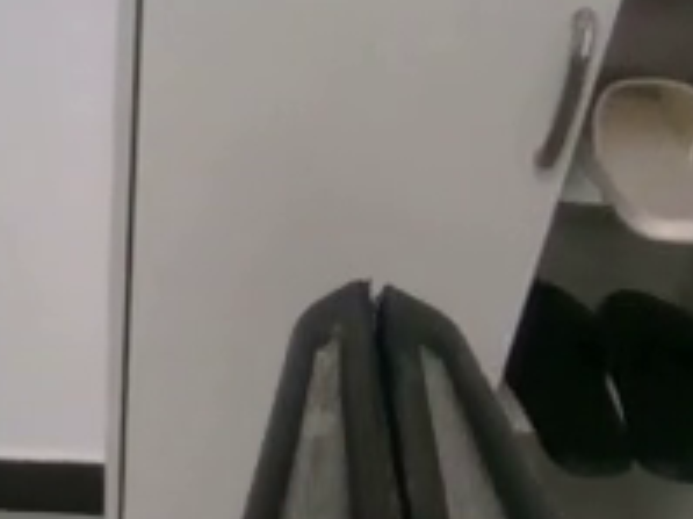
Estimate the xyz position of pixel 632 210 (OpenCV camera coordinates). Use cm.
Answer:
(19.8, -3.2, 81.5)

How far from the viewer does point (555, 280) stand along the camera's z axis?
1171 mm

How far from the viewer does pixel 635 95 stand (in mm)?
903

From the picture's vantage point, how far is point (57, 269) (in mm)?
1129

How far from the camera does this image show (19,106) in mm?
1025

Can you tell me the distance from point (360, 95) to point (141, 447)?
1.079 feet

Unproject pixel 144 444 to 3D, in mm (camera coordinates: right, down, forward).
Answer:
(-156, 142, 852)

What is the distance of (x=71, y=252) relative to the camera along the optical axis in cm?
112.0

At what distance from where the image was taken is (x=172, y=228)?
73.9 cm

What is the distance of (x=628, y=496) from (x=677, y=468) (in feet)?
0.99

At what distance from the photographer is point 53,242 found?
1110mm

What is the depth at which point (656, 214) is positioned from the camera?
806mm

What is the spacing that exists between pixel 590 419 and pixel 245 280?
1.251ft

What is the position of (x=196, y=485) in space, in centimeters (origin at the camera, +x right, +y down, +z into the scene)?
(-12.1, 18.1, 88.7)

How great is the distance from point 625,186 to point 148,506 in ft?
1.45

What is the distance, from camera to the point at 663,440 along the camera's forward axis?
99.2cm
